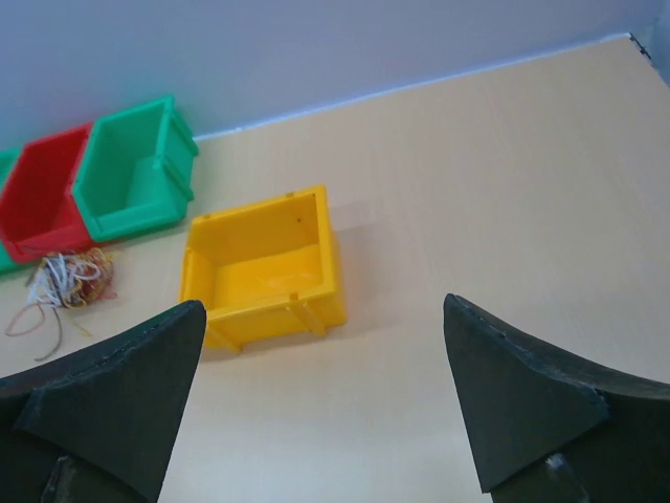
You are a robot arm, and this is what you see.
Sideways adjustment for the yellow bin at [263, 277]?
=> Maybe 2.9 inches left.
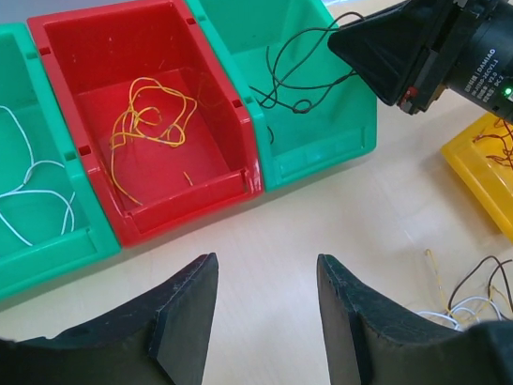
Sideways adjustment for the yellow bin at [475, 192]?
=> Maybe 7.8 inches right.
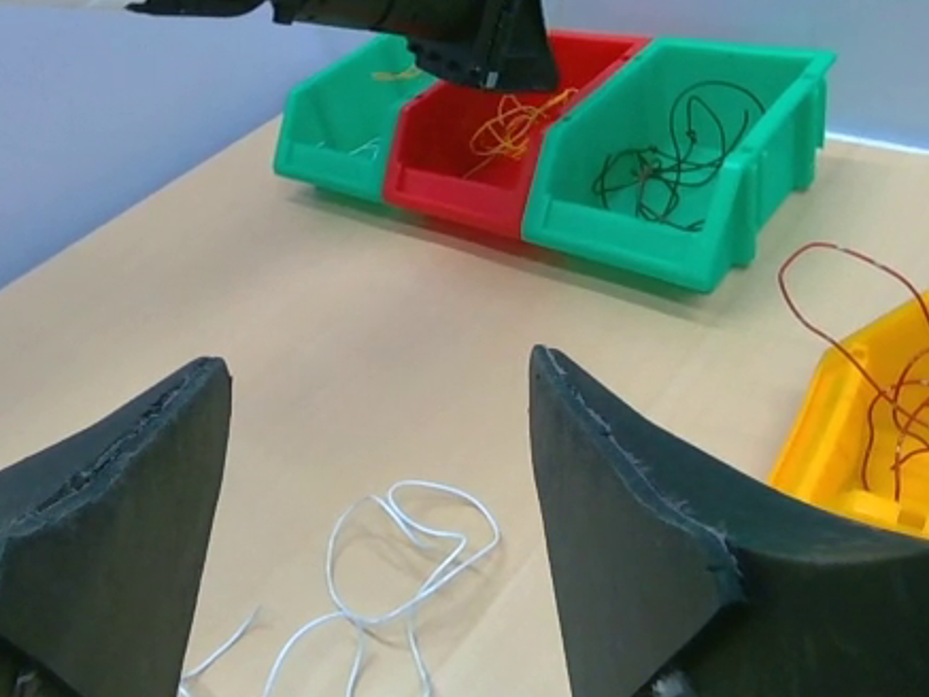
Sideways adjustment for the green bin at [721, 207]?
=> Maybe 6.7 inches right.
